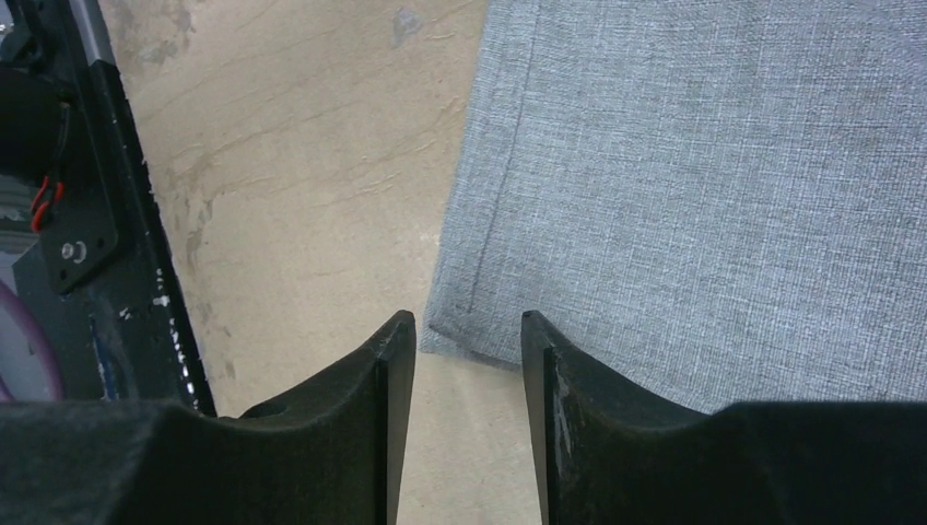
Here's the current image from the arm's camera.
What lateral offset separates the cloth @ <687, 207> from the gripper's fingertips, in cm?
right 7 cm
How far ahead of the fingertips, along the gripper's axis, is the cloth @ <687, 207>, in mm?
31 mm
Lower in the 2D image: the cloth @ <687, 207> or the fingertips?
the fingertips
